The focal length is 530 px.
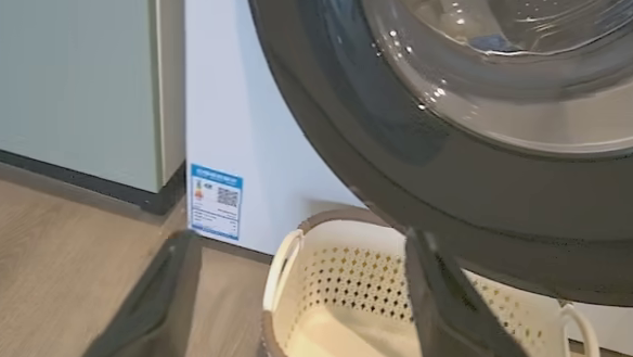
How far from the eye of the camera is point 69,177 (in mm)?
768

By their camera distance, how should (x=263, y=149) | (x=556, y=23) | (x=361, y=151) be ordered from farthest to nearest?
(x=263, y=149)
(x=361, y=151)
(x=556, y=23)

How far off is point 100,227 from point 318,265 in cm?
34.6

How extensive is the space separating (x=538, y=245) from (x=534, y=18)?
0.192 metres

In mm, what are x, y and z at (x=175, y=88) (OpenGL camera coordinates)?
(-160, 101, -595)

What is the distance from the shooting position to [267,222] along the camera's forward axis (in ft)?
2.237

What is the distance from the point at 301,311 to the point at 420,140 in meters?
0.280

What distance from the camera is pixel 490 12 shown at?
45.3 centimetres

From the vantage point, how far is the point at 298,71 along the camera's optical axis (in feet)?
1.590

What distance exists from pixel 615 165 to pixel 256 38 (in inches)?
13.42

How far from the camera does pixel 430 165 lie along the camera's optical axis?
51.0 cm

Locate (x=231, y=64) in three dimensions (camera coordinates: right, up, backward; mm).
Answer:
(-88, 117, -544)

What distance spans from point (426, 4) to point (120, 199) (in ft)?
1.720

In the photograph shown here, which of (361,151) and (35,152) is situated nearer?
(361,151)

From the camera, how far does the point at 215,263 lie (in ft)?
2.422

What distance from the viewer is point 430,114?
0.487m

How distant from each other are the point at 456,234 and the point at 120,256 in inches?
18.57

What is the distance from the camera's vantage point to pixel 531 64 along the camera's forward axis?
0.461 m

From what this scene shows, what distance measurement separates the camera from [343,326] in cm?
66.7

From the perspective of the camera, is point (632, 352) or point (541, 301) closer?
point (541, 301)

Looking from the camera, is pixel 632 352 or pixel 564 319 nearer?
pixel 564 319

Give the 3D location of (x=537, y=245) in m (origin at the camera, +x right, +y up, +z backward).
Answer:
(0.187, -0.057, -0.456)

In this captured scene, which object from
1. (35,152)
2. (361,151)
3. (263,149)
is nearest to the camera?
(361,151)
